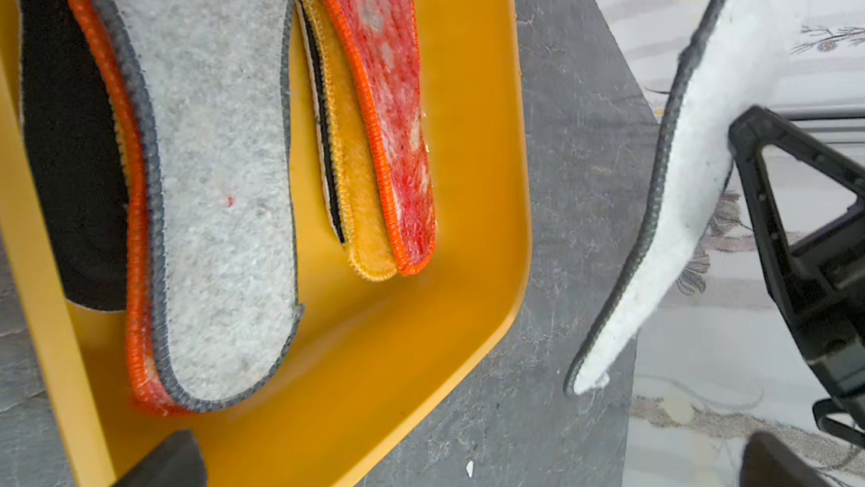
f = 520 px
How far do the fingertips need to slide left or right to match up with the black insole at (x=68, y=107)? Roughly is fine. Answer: 14 cm left
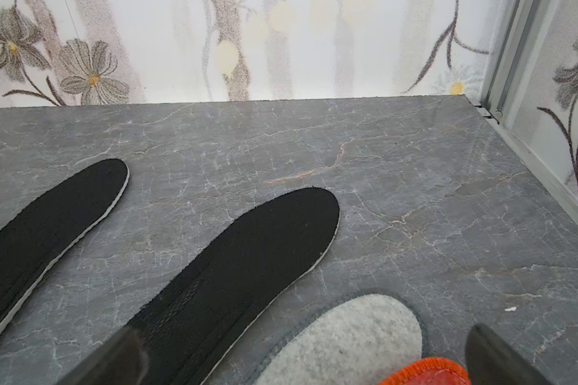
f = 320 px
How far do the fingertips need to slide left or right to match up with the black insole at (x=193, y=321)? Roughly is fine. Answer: 7 cm left
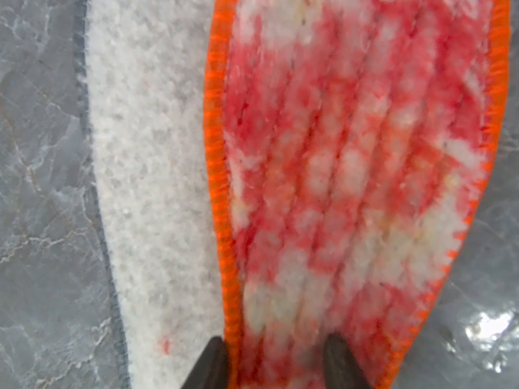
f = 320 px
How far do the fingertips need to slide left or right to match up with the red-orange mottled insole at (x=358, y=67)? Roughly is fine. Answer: 2 cm right
